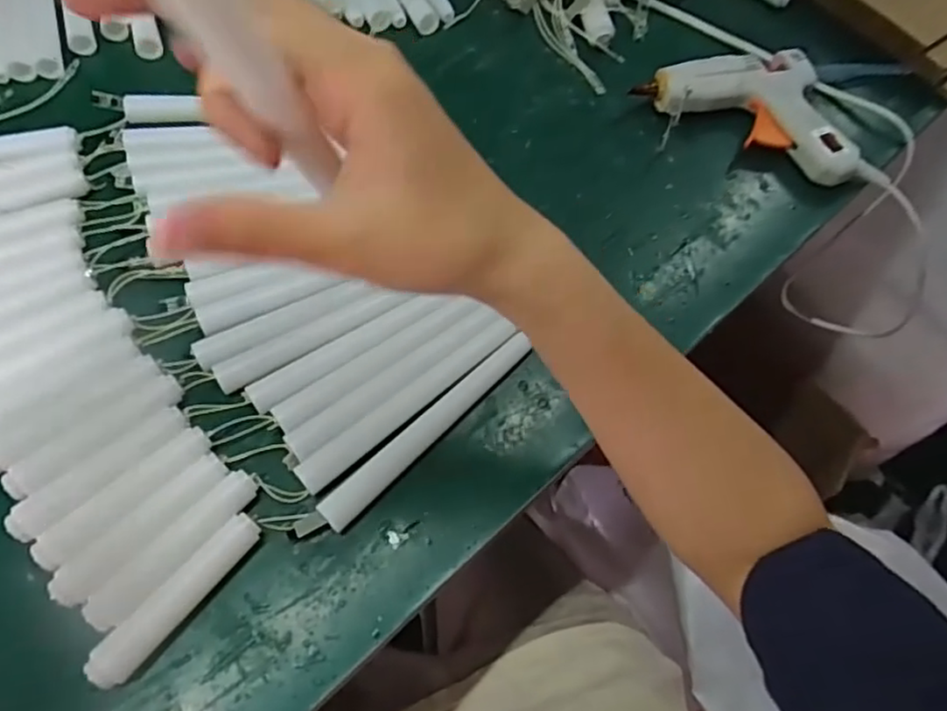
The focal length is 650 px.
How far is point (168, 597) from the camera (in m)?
0.295
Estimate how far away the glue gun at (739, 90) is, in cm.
44.6
